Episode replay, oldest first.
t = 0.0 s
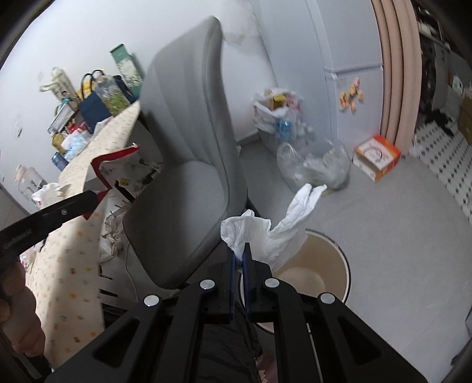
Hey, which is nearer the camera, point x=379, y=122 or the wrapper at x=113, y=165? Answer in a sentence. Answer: Of the two, point x=379, y=122 and the wrapper at x=113, y=165, the one nearest the camera is the wrapper at x=113, y=165.
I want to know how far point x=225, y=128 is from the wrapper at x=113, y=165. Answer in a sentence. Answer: Point x=225, y=128 and the wrapper at x=113, y=165 sit about 25.5 cm from each other.
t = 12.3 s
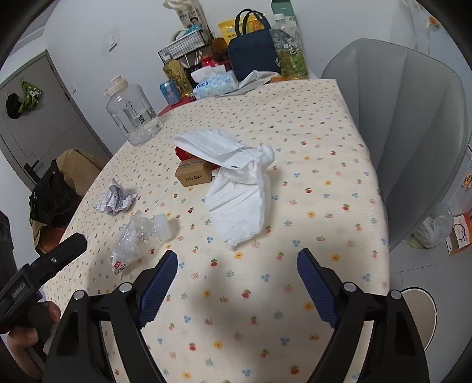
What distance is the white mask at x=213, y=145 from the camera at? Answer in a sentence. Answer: Seen from the camera, the white mask at x=213, y=145 lies at a depth of 20.2 cm.
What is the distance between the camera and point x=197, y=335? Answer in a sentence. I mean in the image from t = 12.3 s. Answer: Relative to the camera, point x=197, y=335 sits at a depth of 12.6 cm.
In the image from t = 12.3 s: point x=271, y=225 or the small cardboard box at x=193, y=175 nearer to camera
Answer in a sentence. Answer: Of the two, point x=271, y=225 and the small cardboard box at x=193, y=175, the one nearest the camera is point x=271, y=225.
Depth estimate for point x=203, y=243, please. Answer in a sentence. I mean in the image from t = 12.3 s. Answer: The camera is separated from point x=203, y=243 by 18.8 cm.
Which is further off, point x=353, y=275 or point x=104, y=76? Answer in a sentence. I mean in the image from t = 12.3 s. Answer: Checking point x=353, y=275 against point x=104, y=76, the farther from the camera turns out to be point x=104, y=76.
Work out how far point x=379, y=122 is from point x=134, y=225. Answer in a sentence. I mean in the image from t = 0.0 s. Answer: Point x=379, y=122 and point x=134, y=225 are 138.1 cm apart.
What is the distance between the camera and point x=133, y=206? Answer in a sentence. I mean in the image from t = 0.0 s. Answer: From the lens, point x=133, y=206 is about 64.3 cm away.
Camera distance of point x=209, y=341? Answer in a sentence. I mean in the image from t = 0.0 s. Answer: The z-distance from the camera to point x=209, y=341 is 19.6 cm.
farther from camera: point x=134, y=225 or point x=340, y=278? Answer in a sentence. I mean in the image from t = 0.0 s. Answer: Of the pair point x=134, y=225 and point x=340, y=278, the one farther out is point x=134, y=225.
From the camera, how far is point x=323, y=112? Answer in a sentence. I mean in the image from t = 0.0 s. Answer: The camera is separated from point x=323, y=112 by 75.0 cm.
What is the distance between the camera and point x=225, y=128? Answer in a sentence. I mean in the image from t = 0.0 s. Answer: Point x=225, y=128 has a depth from the camera of 33.9 cm.
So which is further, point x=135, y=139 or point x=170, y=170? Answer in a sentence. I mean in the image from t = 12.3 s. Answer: Comparing how far point x=135, y=139 and point x=170, y=170 are from the camera, the farther is point x=135, y=139.
